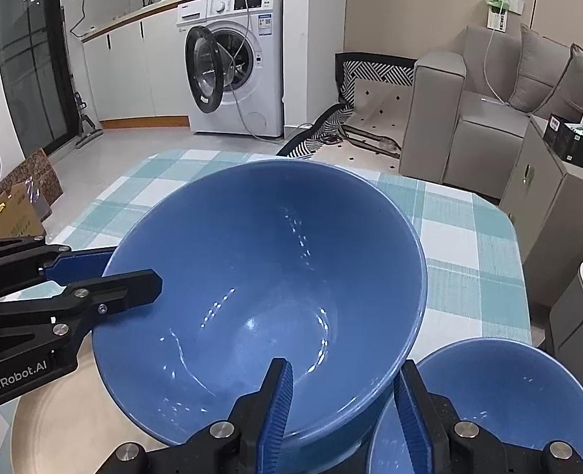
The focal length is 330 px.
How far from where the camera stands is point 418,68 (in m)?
0.989

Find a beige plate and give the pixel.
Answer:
(62, 441)

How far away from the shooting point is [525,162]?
751 millimetres

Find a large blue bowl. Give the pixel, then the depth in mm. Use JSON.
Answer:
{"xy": [263, 293], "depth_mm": 215}

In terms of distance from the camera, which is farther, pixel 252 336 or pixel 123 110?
pixel 123 110

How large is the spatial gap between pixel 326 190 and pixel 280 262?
0.058 meters

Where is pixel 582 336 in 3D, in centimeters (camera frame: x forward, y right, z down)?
(36.9, 49.5, 15.1)

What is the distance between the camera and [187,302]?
0.656ft

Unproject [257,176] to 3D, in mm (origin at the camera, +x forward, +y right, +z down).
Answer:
(208, -22, -39)

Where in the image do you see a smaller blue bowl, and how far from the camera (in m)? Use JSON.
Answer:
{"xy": [534, 403], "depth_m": 0.154}

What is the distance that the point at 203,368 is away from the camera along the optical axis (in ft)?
0.581

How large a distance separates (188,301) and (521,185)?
92.6cm

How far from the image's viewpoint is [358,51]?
1735 mm

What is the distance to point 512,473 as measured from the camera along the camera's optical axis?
4.8 centimetres

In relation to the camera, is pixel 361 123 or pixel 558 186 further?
pixel 361 123

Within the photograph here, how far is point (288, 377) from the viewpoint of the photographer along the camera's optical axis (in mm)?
110

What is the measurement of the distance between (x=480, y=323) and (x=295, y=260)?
0.209 metres

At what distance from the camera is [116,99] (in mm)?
2122

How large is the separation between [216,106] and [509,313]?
150.9 cm

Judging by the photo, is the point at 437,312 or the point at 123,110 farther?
the point at 123,110
